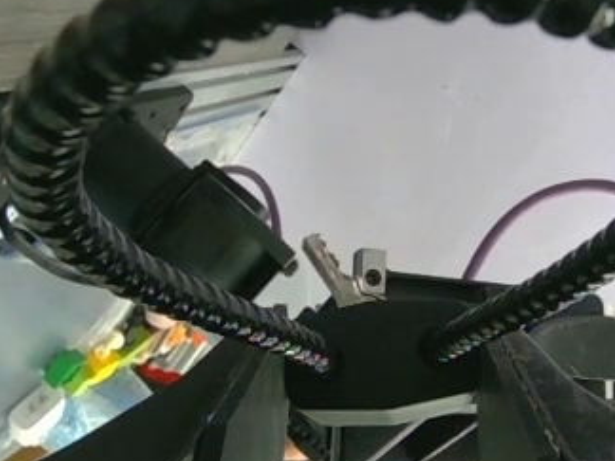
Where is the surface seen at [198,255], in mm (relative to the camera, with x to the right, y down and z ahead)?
(-63, 14, 497)

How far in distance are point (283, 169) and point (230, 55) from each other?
20.4 cm

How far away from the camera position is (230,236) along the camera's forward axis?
500mm

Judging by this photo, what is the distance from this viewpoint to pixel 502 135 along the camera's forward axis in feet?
2.470

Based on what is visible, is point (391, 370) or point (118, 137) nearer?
point (391, 370)

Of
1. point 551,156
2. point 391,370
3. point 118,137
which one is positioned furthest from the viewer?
point 551,156

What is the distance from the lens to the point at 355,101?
0.798 m

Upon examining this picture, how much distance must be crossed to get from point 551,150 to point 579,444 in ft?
2.292

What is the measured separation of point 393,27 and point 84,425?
22.67 inches

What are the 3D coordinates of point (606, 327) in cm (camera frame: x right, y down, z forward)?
(10.6, 3.4, 28.1)

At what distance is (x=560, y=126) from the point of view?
731mm

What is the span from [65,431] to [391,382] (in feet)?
2.962

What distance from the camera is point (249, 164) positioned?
2.835 ft

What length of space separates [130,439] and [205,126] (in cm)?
66.5

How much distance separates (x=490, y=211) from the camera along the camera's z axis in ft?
2.552

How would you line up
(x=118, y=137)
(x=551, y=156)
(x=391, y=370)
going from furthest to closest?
1. (x=551, y=156)
2. (x=118, y=137)
3. (x=391, y=370)

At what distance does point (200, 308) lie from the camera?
10.6cm

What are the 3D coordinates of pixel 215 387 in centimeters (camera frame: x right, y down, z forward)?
(-1.1, 1.9, 9.9)

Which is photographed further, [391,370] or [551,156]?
[551,156]

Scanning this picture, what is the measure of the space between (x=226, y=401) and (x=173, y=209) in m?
0.424

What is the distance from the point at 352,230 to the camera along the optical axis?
0.839 m

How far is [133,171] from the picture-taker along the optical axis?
52.6cm
